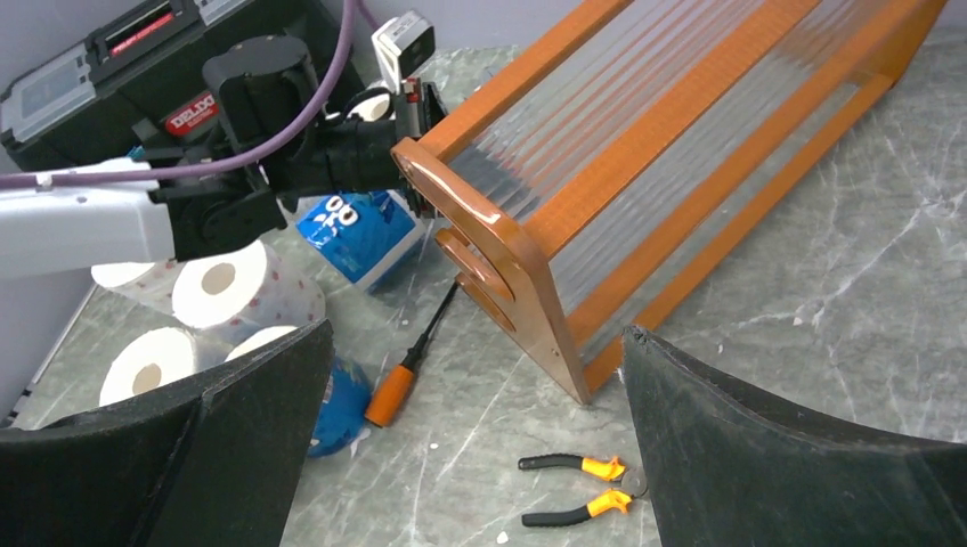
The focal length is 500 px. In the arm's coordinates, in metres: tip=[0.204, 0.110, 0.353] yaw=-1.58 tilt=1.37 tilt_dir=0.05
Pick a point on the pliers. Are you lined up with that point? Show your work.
Pliers: pixel (612, 472)
Going straight down, the gripper lands at: (592, 467)
Offset right in the picture ≈ 0.017 m
Offset up in the picture ≈ -0.005 m
Picture right, in the arm's axes = (cos(yaw), sin(yaw)) = (cos(-1.58), sin(-1.58)) = (-0.009, -1.000)
Picture up, in the arm's axes = (-sin(yaw), cos(yaw)) = (1.000, -0.009)
Move = offset right × picture right + offset up × picture up = 0.017 × (-0.009, -1.000) + (-0.005) × (1.000, -0.009) = (-0.005, -0.017) m
Goal = tip + move = (0.204, 0.110) + (-0.005, -0.017) = (0.199, 0.093) m
Length of the move = √((-0.005)² + (-0.017)²) = 0.018 m
Lined up (within 0.02 m)? 0.018 < 0.02, so yes
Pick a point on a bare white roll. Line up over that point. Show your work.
Bare white roll: pixel (243, 293)
Going straight down, the gripper lands at: (592, 467)
Offset right in the picture ≈ -0.318 m
Offset up in the picture ≈ 0.159 m
Picture right, in the arm's axes = (cos(yaw), sin(yaw)) = (cos(-1.58), sin(-1.58)) = (-0.009, -1.000)
Picture up, in the arm's axes = (-sin(yaw), cos(yaw)) = (1.000, -0.009)
Move = offset right × picture right + offset up × picture up = -0.318 × (-0.009, -1.000) + 0.159 × (1.000, -0.009) = (0.162, 0.317) m
Goal = tip + move = (0.204, 0.110) + (0.162, 0.317) = (0.366, 0.427) m
Length of the move = √(0.162² + 0.317²) = 0.356 m
Already lined up (within 0.02 m)? 0.356 ≥ 0.02, so no
